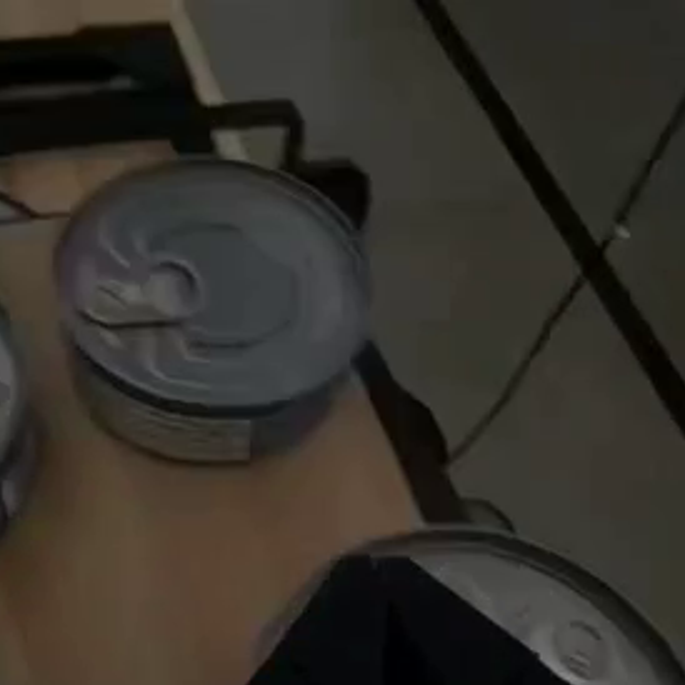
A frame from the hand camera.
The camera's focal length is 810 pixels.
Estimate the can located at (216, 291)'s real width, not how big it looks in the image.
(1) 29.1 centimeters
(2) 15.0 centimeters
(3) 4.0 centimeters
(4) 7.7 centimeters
4
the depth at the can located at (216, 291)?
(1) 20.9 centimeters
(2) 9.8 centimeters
1
